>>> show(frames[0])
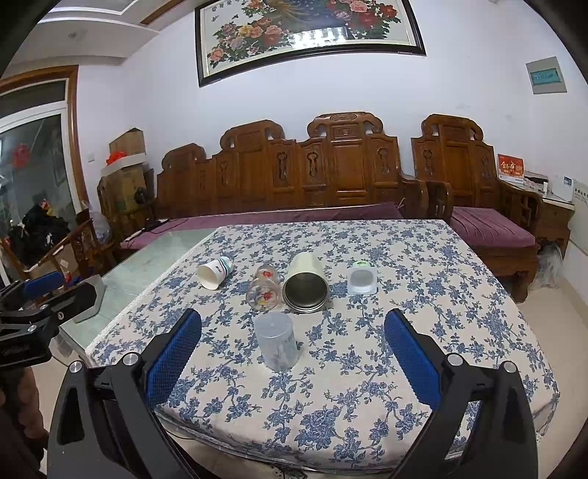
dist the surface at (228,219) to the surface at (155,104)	1.5 meters
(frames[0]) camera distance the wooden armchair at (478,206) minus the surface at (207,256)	0.4 meters
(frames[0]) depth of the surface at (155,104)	1.6 meters
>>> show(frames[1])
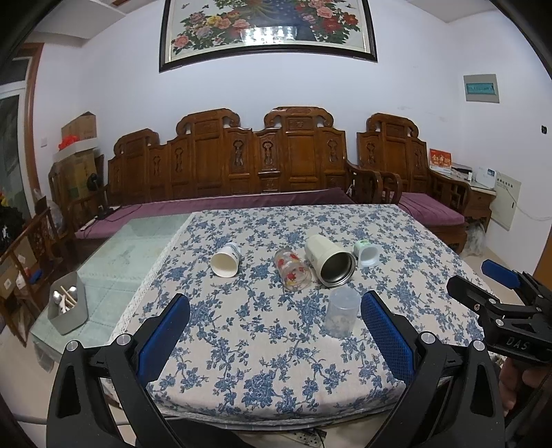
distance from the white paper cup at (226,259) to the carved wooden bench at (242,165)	1.2 meters
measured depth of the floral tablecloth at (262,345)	0.3 meters
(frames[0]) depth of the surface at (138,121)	1.7 meters
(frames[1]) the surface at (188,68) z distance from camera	1.2 meters
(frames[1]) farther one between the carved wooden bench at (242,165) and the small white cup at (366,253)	the carved wooden bench
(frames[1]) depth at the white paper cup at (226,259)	0.5 meters
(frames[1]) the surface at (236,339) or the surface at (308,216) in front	the surface at (236,339)
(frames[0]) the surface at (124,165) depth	1.5 meters
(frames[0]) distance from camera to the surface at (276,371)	0.3 meters
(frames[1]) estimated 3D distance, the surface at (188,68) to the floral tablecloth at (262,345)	1.9 meters
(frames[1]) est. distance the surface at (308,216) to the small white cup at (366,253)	0.4 meters
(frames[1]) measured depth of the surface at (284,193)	1.5 meters
